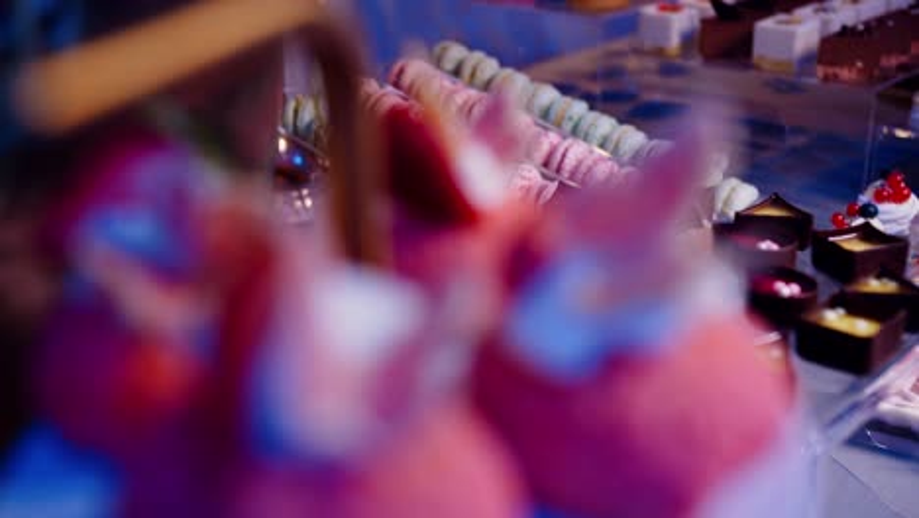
true length of the mini tart at pixel (849,336):
4.2 cm.
